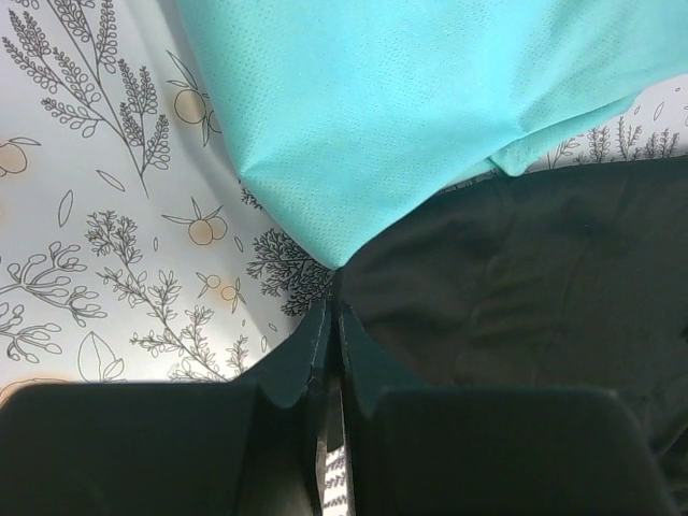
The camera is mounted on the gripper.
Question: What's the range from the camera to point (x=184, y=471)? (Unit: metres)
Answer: 0.031 m

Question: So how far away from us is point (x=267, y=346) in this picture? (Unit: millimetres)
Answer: 202 mm

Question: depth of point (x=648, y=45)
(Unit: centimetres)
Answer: 16.9 cm

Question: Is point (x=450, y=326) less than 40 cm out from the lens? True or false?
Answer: true

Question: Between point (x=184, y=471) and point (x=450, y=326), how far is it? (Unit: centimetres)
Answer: 21.0 cm

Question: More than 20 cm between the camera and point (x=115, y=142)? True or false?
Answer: false

